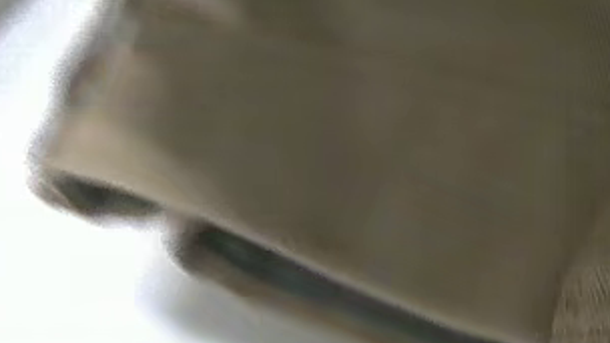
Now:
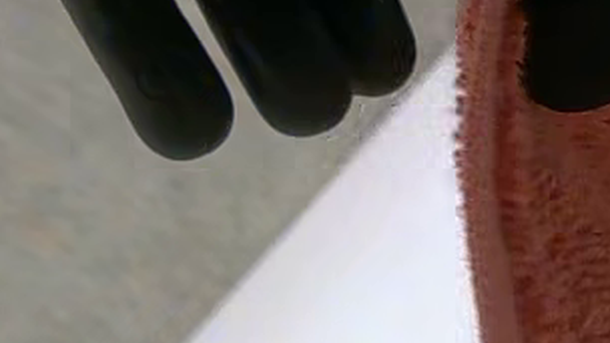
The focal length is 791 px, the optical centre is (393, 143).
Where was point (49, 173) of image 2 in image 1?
out of view
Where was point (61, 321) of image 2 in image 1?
out of view
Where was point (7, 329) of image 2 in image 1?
out of view
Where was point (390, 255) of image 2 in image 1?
out of view
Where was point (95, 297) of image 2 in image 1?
out of view
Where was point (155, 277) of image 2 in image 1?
out of view
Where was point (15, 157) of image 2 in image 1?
out of view
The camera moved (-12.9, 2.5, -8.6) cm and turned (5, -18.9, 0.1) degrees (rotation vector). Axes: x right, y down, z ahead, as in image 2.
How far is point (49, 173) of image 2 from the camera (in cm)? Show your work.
In image 1: out of view, so can't triangulate
Depth by eye ≈ 63.0 cm
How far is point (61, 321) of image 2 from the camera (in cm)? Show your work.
In image 1: out of view, so can't triangulate
Depth by eye ≈ 64.2 cm
